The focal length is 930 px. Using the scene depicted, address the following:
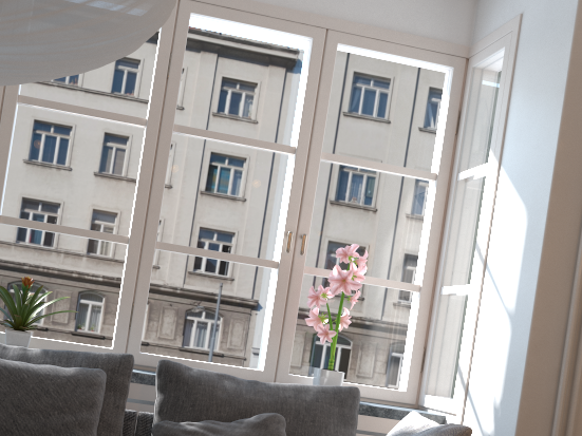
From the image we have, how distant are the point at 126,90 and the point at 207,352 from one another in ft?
56.3

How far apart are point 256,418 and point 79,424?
66 centimetres

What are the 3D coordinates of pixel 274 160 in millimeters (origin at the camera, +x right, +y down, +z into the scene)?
(-1069, -3455, 58263)

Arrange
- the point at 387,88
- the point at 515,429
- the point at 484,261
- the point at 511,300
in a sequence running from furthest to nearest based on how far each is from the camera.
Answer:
the point at 387,88 > the point at 484,261 > the point at 511,300 > the point at 515,429

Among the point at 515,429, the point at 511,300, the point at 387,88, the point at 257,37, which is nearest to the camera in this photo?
the point at 515,429

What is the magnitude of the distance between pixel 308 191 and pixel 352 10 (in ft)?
2.84

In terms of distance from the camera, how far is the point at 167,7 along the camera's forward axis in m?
1.81

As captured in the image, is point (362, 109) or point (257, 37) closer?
point (257, 37)

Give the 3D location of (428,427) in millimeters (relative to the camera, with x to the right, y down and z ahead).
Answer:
(470, 714, 3178)

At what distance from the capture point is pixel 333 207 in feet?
181

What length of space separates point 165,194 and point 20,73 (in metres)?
56.9

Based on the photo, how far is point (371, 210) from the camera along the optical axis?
180 ft

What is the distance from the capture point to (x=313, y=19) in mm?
4417

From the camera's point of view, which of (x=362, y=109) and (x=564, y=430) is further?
(x=362, y=109)

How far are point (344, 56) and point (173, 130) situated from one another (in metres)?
52.9

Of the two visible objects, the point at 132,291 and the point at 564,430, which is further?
the point at 132,291

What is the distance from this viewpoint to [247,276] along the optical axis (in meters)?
57.3

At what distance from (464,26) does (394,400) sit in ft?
5.87

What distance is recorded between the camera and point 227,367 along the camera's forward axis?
13.6 feet

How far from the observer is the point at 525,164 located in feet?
12.5

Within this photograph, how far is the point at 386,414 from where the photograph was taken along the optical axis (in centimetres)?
399

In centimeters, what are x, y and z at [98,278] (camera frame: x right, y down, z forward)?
(-1199, 371, 5765)

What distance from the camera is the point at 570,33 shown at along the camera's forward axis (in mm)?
3677
